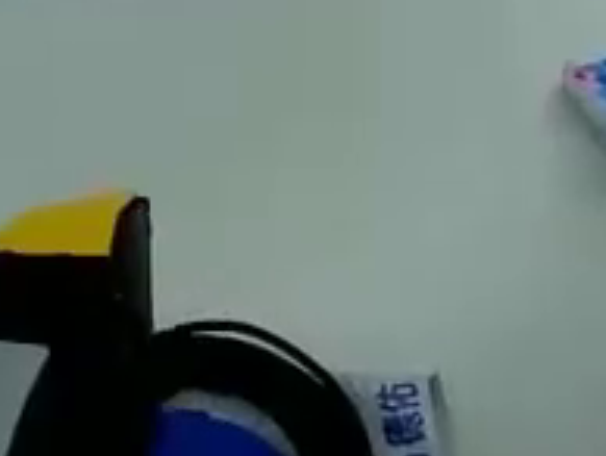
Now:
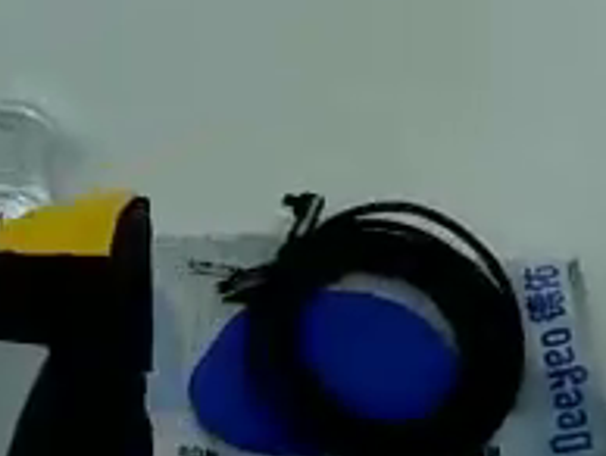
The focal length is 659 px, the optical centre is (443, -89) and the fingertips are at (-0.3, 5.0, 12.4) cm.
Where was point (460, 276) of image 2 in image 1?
[302, 398]
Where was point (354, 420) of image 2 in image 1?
out of view
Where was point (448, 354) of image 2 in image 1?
out of view
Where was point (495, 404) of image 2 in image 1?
out of view
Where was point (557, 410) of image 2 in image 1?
out of view
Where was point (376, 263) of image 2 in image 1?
[211, 382]
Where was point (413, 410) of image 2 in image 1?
out of view
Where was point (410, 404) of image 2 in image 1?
out of view
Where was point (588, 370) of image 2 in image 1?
out of view
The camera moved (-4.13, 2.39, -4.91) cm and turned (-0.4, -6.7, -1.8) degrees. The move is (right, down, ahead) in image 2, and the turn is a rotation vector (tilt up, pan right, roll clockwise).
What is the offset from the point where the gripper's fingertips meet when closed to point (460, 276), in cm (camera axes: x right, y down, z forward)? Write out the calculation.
Match in image 1: (302, 398)
Lens distortion: too large to triangulate
Depth by eye ≈ 24.7 cm
Right of the camera ≈ 0.7 cm
Down from the camera ≈ 15.3 cm
Offset = (right, down, depth) − fingertips = (0.7, 15.3, 24.7) − (-0.3, 5.0, 12.4) = (1.0, 10.3, 12.3) cm
Between the fingers? no
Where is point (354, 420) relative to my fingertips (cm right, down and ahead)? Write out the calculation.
Match in image 1: out of view, so can't triangulate
Depth by eye ≈ 18.6 cm
Right of the camera ≈ -3.2 cm
Down from the camera ≈ 18.5 cm
Offset = (right, down, depth) − fingertips = (-3.2, 18.5, 18.6) − (-0.3, 5.0, 12.4) = (-2.9, 13.5, 6.2) cm
Between the fingers? no
